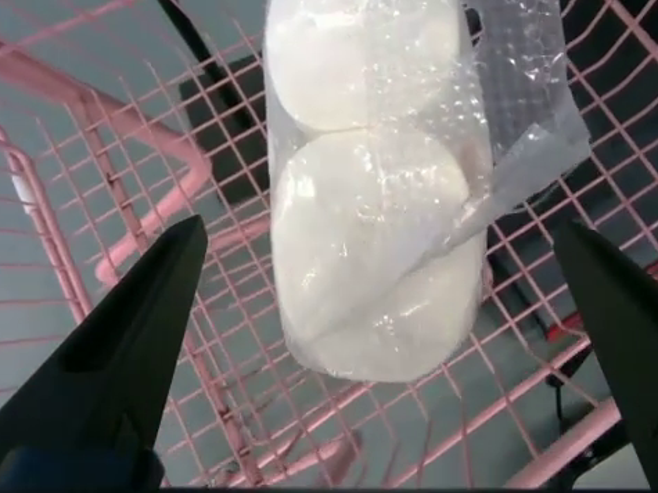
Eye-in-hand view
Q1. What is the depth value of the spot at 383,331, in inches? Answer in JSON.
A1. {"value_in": 5.1}

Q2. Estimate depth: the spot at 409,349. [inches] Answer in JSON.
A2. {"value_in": 5.1}

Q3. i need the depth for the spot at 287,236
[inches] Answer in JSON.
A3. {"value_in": 5.4}

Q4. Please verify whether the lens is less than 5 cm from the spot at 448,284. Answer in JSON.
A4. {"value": false}

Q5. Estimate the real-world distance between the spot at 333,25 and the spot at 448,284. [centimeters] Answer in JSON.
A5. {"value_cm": 8.2}

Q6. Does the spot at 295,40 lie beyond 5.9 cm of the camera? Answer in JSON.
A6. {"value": true}

